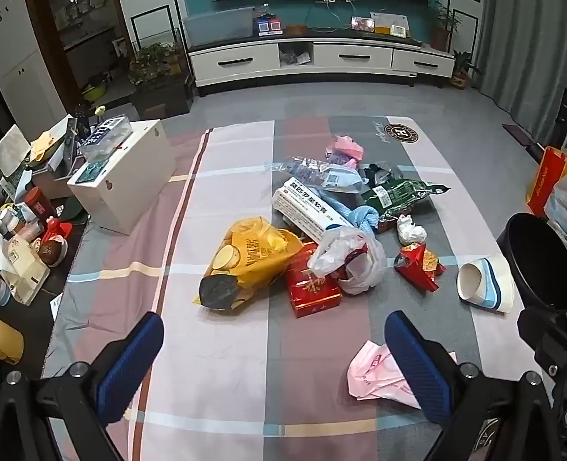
Query: Estimate, in the real 3D scene, the distance from the pink bag at <375, 378> to the spot at <144, 198>.
Result: 17.5 in.
Query: I'd like the distance from the camera to the spot at <169, 315>.
Result: 12.5 in.
Query: distance camera the spot at <322, 227>
Result: 13.3 in.
Query: How far is it from the spot at <169, 315> over to the spot at <366, 27>?
Result: 89.6 in.
Query: Is the pink bag at <375, 378> in excess of 3.7 in from the lens? Write 1 for yes and 0 for no.
Result: 1
Query: Would you say the spot at <343, 347> lies more than 5 in from where the camera is? Write 1 for yes and 0 for no.
Result: 1
